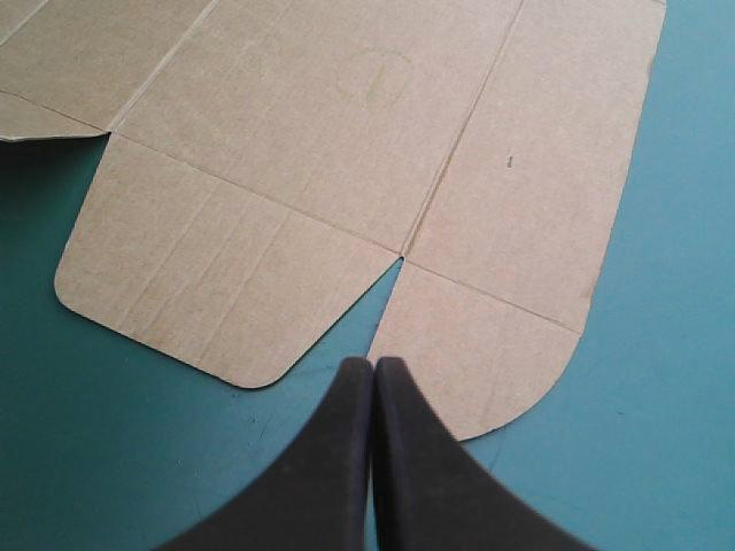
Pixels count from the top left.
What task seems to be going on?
possibly folding a box
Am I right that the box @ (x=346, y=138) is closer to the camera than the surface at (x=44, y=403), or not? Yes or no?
no
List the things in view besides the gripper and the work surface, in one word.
cardboard
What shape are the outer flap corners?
rounded
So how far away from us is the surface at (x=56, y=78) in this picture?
around 304 mm
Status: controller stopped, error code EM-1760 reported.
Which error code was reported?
EM-1760
